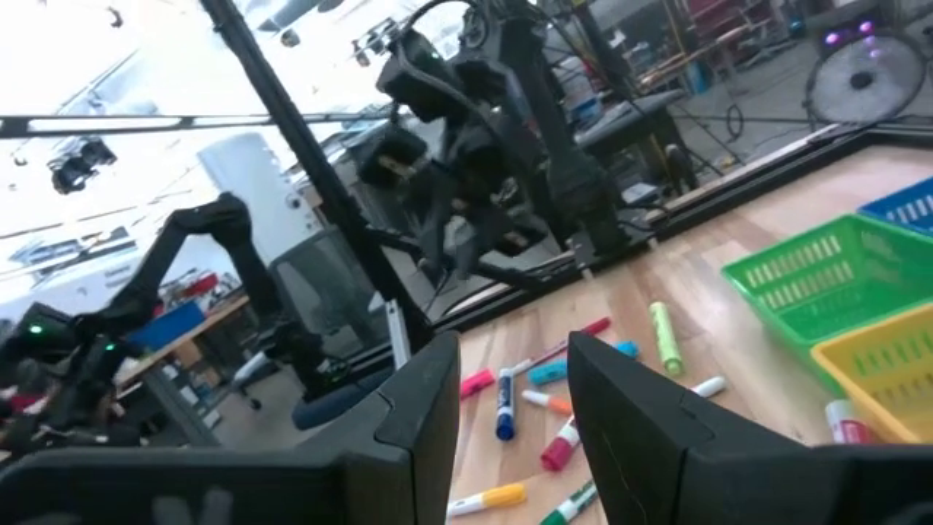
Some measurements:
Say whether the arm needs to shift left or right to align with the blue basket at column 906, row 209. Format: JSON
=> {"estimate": "right"}
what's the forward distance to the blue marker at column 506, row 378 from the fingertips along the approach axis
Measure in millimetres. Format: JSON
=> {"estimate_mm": 368}
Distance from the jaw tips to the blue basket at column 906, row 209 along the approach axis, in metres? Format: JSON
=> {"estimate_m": 0.279}
